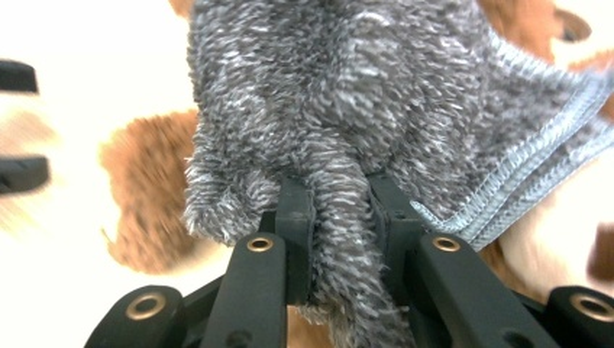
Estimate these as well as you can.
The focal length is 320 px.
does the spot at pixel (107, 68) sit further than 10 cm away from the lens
Yes
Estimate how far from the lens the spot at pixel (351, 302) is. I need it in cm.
Somewhere near 7.8 cm.
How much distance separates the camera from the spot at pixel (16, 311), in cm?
The spot at pixel (16, 311) sits about 18.4 cm away.
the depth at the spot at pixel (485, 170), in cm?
The camera is 11.5 cm from the spot at pixel (485, 170).
